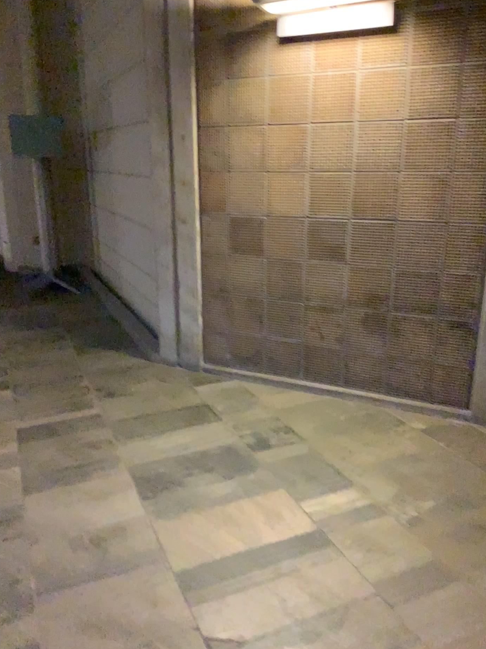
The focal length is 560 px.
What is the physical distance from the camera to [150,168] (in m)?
4.33

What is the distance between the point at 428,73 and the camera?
2.73 meters

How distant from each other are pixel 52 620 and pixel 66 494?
0.71m

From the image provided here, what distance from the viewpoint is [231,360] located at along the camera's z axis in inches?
145

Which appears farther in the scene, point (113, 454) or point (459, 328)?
point (459, 328)

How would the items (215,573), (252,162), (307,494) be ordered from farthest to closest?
(252,162)
(307,494)
(215,573)

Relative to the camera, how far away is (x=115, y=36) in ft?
14.8

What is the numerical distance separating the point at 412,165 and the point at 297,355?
1286 millimetres

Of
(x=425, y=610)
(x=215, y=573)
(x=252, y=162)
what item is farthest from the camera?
(x=252, y=162)

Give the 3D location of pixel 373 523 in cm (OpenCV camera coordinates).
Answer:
(52, 79, 224)

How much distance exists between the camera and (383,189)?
9.74 ft

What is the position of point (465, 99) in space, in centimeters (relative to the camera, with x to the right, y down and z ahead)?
(108, -109, 269)

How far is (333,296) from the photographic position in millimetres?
3252

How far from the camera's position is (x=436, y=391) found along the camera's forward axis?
3.14 metres

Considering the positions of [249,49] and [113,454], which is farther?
[249,49]

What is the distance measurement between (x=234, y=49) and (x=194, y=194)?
2.79ft

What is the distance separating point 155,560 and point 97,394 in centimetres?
156

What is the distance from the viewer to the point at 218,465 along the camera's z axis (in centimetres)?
265

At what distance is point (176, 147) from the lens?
3.40 metres

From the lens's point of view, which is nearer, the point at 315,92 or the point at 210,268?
the point at 315,92

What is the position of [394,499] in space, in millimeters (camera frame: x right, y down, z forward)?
(643, 744, 2395)

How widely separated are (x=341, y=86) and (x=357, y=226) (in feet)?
2.41

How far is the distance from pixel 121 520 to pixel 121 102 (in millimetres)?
3575
